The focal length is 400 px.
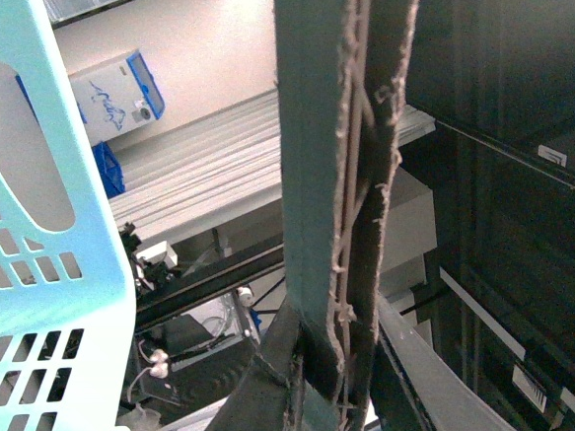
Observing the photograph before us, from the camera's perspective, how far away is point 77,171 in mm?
224

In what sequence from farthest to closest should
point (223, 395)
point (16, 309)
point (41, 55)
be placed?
point (16, 309)
point (41, 55)
point (223, 395)

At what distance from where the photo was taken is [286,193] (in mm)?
70

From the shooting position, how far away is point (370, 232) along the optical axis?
0.07 metres

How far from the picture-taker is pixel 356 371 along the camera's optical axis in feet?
0.25

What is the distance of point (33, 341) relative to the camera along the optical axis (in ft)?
0.88

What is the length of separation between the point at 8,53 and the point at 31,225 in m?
0.10

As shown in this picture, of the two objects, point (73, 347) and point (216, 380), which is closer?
point (216, 380)

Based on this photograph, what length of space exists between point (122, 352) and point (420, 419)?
229 mm

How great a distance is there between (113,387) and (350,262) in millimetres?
225

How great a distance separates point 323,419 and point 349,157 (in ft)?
0.19

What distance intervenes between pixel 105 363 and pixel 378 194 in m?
0.24

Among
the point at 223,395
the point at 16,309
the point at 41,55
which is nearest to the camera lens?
the point at 223,395

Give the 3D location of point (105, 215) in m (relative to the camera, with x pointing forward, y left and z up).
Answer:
(0.240, 0.112, 0.000)

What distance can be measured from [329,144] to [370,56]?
1.4 cm

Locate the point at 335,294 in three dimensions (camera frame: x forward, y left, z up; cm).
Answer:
(6.8, -0.8, -1.4)

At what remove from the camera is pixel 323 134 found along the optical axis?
0.204 ft

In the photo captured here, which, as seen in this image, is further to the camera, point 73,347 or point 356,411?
point 73,347

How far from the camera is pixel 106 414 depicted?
0.22 meters

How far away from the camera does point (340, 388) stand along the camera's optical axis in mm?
78

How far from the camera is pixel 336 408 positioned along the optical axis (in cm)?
8.0

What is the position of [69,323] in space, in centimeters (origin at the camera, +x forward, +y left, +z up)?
(26.8, 15.0, -7.4)

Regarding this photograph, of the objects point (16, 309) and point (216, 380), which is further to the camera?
point (16, 309)
